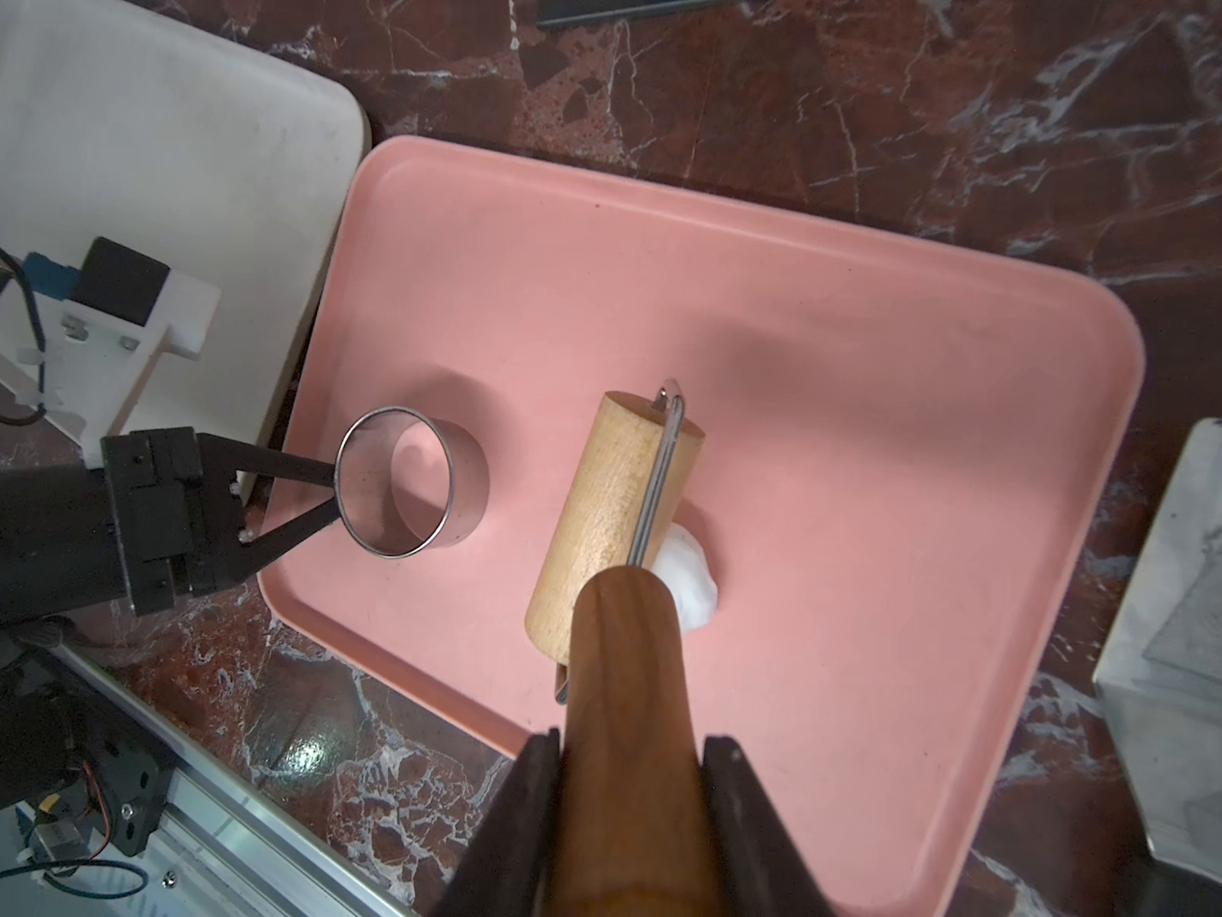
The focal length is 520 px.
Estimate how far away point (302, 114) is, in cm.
31.7
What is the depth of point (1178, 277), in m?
0.20
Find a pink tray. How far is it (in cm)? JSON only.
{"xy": [864, 380], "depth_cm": 22.5}
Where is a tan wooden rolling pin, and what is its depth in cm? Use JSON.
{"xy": [610, 507], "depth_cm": 17.6}
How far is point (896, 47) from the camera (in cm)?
22.6
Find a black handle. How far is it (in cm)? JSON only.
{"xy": [1177, 890], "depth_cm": 17.7}
